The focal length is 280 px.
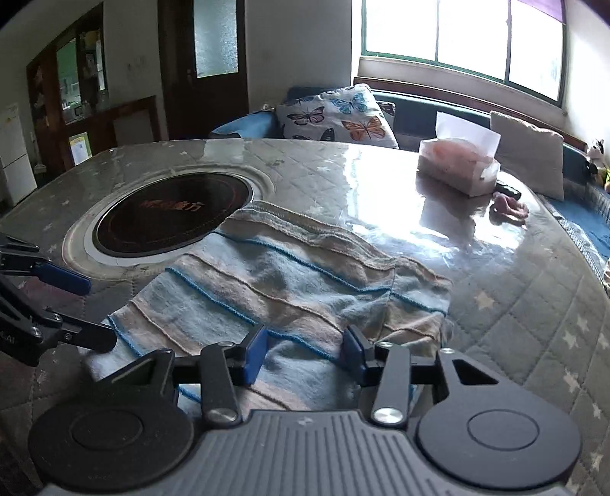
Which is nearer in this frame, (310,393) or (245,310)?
(310,393)

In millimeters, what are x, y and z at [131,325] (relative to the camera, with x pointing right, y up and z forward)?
(-119, -43, 167)

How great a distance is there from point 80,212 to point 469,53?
2890mm

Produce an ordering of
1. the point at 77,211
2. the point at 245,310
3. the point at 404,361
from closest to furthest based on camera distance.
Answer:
the point at 404,361
the point at 245,310
the point at 77,211

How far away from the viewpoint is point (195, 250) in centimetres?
22.6

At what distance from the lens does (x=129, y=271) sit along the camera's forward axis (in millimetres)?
241

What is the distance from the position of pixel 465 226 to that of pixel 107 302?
1.277 ft

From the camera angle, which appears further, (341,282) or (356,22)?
(356,22)

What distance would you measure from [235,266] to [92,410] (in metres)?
0.169

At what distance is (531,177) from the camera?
4.206 feet

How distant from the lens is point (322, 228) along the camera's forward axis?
9.24 inches

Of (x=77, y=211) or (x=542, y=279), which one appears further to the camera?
(x=77, y=211)

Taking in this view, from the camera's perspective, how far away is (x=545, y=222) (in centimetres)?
32.1

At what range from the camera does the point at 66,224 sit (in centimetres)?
33.1

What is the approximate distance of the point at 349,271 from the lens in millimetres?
199

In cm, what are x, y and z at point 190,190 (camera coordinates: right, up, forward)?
(-17.0, 10.9, 38.9)

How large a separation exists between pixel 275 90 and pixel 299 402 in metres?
2.125

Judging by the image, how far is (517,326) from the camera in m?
0.181

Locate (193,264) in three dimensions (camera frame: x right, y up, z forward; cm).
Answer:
(-8.6, -0.1, 21.0)

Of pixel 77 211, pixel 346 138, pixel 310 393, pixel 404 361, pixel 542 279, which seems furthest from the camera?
pixel 346 138

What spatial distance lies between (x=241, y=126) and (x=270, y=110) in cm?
38.6

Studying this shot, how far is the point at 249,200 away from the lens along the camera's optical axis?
355mm

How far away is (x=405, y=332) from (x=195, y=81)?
8.931ft
